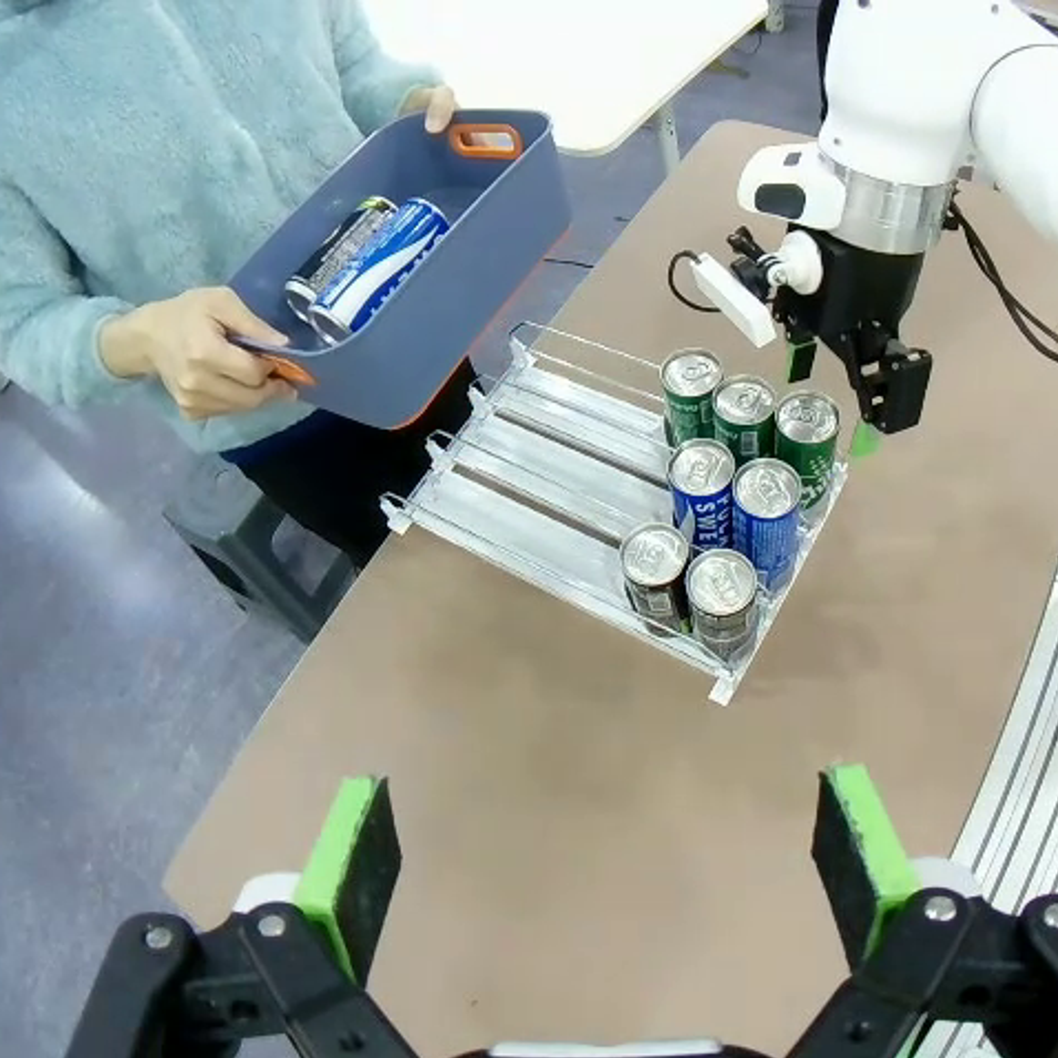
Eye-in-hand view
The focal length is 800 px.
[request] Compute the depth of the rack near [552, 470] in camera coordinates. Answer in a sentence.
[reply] Measured from the camera, the rack near [552, 470] is 78.2 cm away.
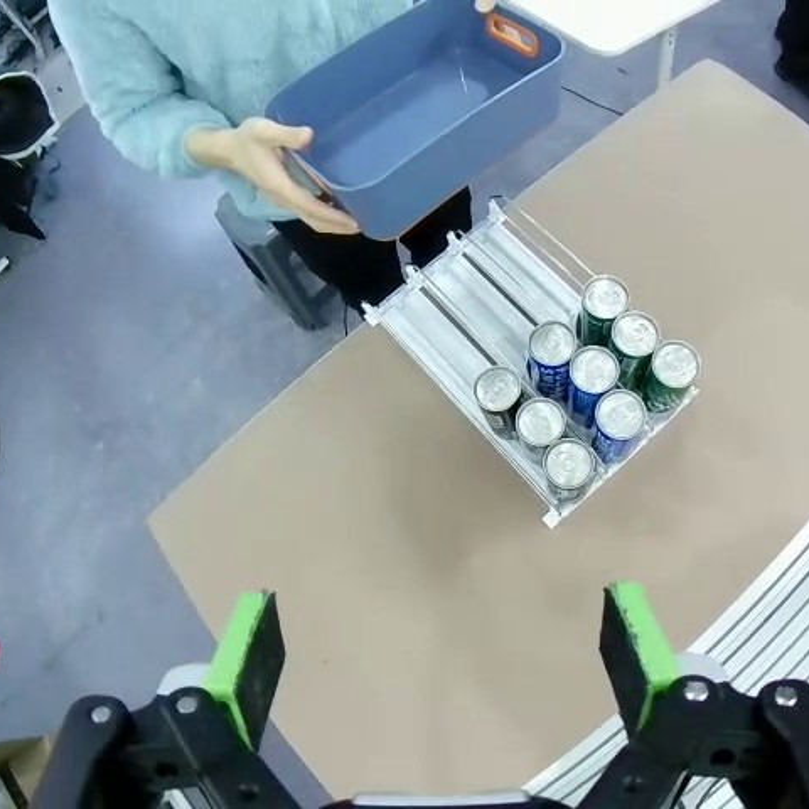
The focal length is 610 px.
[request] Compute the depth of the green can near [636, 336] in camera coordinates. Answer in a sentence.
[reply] Measured from the camera, the green can near [636, 336] is 61.0 cm away.
